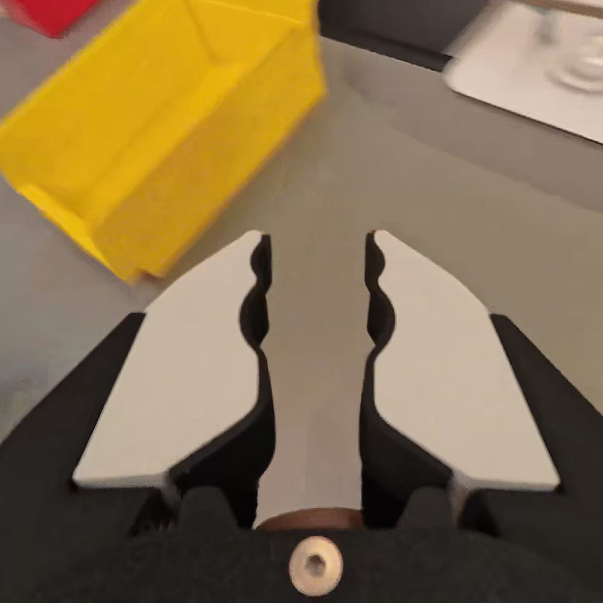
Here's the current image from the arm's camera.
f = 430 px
Checking: how far is point (x=556, y=313) from the yellow box located at (x=164, y=117), in cm? Tell me briefly. Answer: The distance separating point (x=556, y=313) and the yellow box located at (x=164, y=117) is roughly 47.1 cm.
distance camera the yellow box located at (x=164, y=117)
Measure in cm. Tell me briefly. Answer: The yellow box located at (x=164, y=117) appears at a camera distance of 51.5 cm.
Let me know the depth of point (x=14, y=1). Measure in cm. Tell me briefly. Answer: Point (x=14, y=1) is at a depth of 70.9 cm.
How far off is point (x=479, y=387) from whoever took this picture, in cm? Tell me briefly. Answer: Point (x=479, y=387) is at a depth of 7.7 cm.
Does point (x=563, y=496) or point (x=556, y=313) sit farther from the camera? Tell me briefly. Answer: Between point (x=563, y=496) and point (x=556, y=313), the more distant from the lens is point (x=556, y=313).
What's the spatial distance between point (x=544, y=298) and point (x=14, y=1), in cm? Tell me briefly. Answer: The distance from point (x=544, y=298) to point (x=14, y=1) is 92.3 cm.
Find the real distance, not the image one, between point (x=196, y=499) and point (x=479, y=387). Measure in cm. Tell me briefly. Answer: Point (x=196, y=499) and point (x=479, y=387) sit about 5.0 cm from each other.
